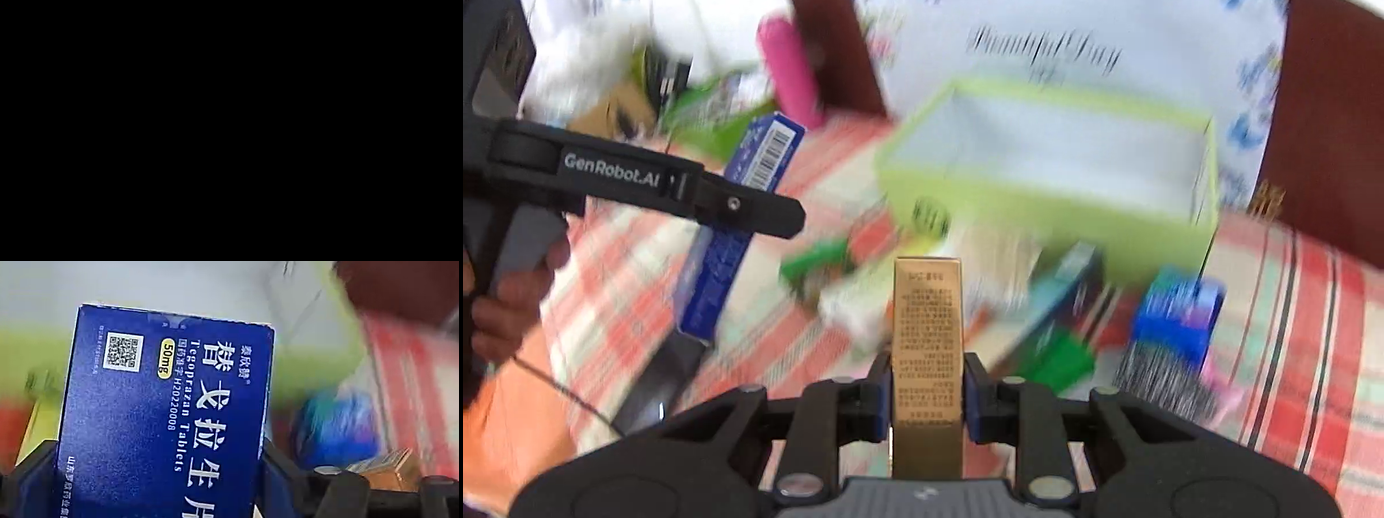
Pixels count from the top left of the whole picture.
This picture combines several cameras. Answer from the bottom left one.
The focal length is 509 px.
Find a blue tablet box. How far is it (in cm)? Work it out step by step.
Location: (163, 451)
Edge pixels: (57, 449), (257, 474)
Apparent size = sqrt((257 - 57)^2 + (474 - 449)^2) = 202 px
Real size ≈ 5.3 cm
Distance = focal length * real size / apparent size = 509 * 5.3 / 202 = 13.4 cm
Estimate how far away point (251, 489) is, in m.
0.126
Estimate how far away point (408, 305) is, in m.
0.557
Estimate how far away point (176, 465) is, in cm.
12.7
